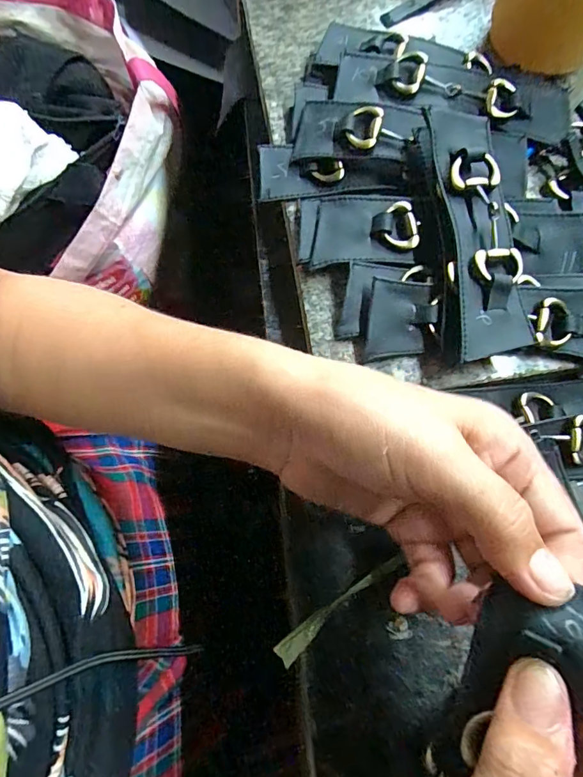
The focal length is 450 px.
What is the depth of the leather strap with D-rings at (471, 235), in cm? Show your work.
Endpoints: (452, 109), (484, 359)
Real size ~ 12.7 cm
Apparent size = sqrt((484 - 452)**2 + (359 - 109)**2) = 252 px
Distance = focal length * real size / apparent size = 450 * 12.7 / 252 = 22.7 cm
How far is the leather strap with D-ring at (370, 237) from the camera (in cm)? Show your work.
Endpoints: (312, 238), (419, 231)
Real size ~ 5.7 cm
Apparent size = sqrt((419 - 312)**2 + (238 - 231)**2) = 107 px
Distance = focal length * real size / apparent size = 450 * 5.7 / 107 = 24.0 cm
